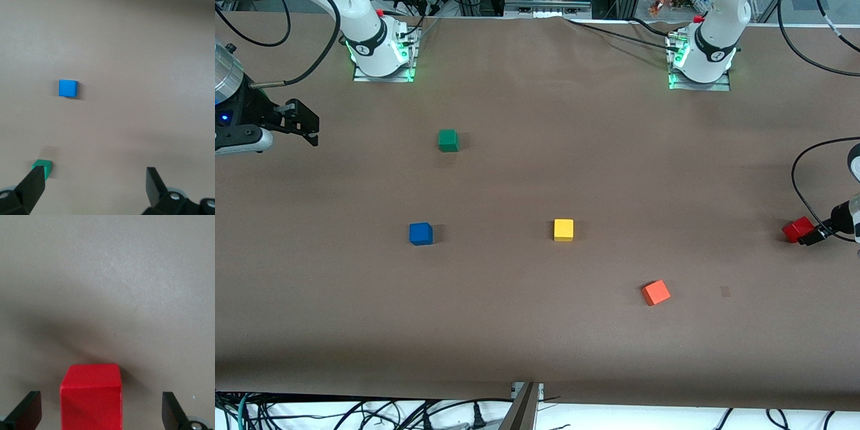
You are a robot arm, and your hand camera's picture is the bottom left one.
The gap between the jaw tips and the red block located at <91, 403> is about 17 mm.
